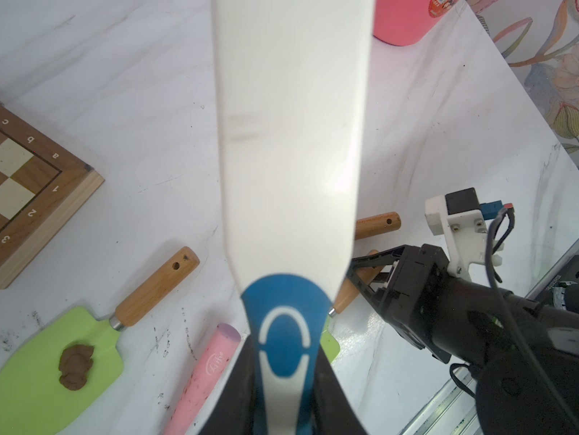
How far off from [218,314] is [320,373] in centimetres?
21.3

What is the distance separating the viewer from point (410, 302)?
0.195 metres

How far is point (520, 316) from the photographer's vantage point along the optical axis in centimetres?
16.5

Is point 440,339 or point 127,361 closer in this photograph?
point 440,339

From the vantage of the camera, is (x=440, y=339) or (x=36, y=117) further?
(x=36, y=117)

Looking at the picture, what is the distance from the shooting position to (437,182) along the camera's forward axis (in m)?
0.379

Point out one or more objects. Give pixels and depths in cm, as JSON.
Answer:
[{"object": "brush", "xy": [287, 131], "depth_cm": 4.7}]

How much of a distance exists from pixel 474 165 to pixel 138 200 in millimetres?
496

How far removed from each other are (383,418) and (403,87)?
17.20 inches

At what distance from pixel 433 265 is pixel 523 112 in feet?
1.636

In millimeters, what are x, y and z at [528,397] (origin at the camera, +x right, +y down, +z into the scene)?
(133, 93, 142)

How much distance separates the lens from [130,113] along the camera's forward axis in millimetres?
272

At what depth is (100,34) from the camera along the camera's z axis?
282 millimetres

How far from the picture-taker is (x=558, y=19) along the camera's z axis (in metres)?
0.481

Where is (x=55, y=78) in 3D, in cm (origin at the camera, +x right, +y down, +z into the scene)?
(-25.9, -14.5, 25.8)

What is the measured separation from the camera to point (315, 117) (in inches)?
1.84

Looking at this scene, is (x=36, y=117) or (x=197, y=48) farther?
(x=197, y=48)

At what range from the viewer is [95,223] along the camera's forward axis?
0.783 ft
